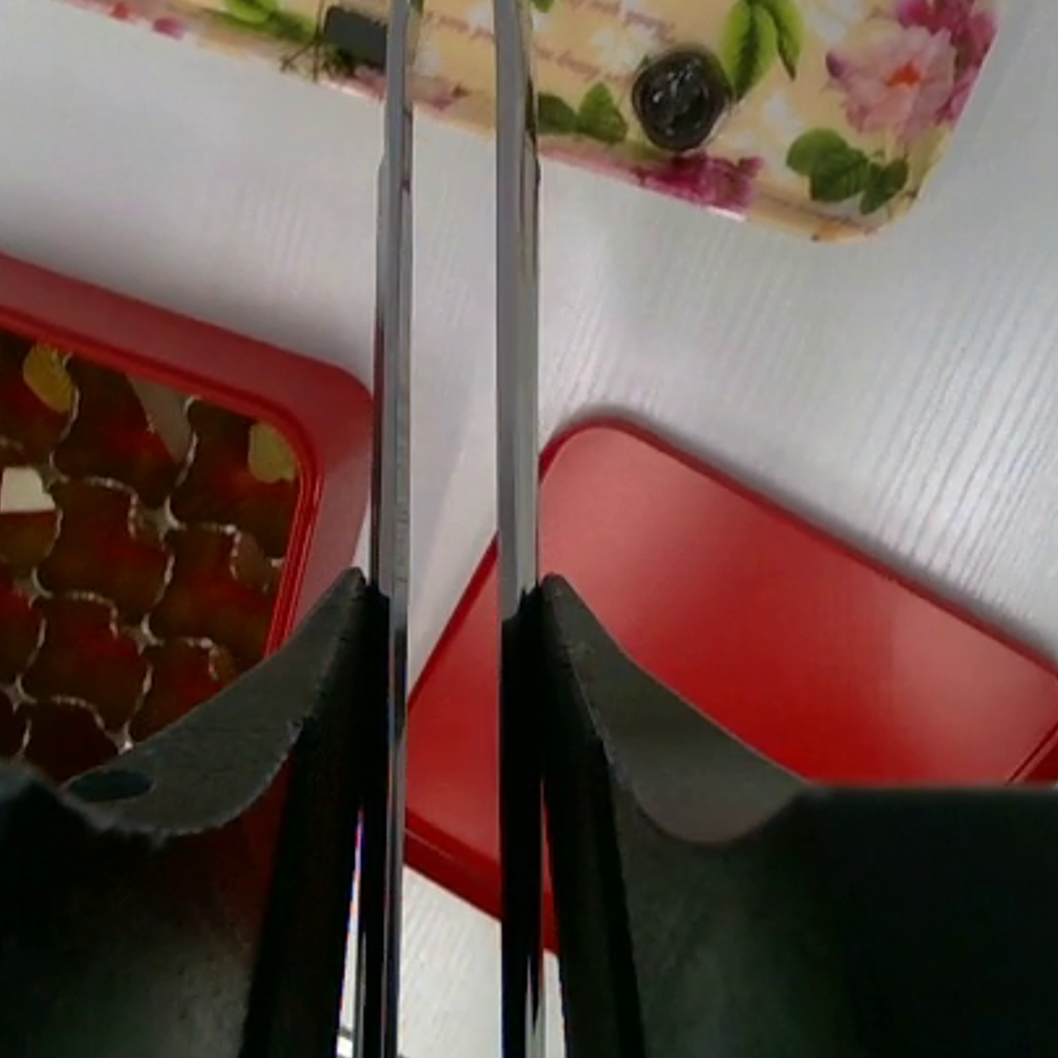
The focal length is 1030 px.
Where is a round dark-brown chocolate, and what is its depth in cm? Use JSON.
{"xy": [680, 100], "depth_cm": 27.5}
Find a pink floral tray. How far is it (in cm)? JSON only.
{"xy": [863, 3], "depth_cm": 27.0}
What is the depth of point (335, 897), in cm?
9.9
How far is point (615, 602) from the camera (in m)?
0.34
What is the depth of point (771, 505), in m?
0.31
